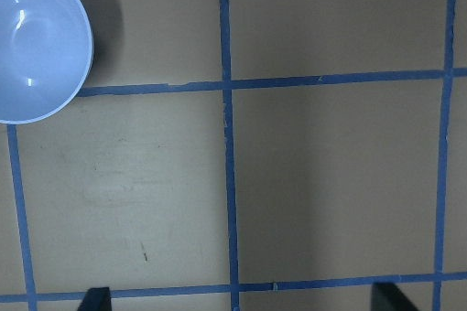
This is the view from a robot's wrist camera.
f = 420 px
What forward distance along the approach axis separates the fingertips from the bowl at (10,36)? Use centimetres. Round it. 30
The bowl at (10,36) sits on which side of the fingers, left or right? left
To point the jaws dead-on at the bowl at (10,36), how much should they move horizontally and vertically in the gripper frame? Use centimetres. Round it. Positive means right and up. (-22, 14)
